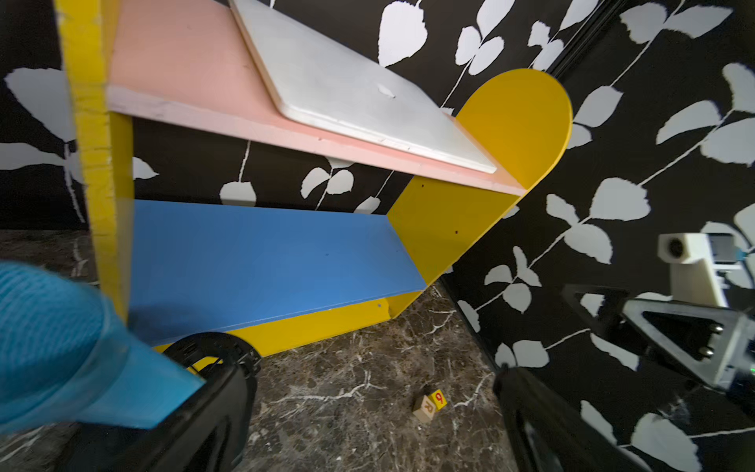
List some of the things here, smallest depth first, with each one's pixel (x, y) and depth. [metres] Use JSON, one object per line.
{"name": "silver laptop", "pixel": [313, 79], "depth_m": 0.214}
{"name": "small wooden block", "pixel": [424, 410], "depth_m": 0.518}
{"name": "small wooden block", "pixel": [437, 397], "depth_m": 0.546}

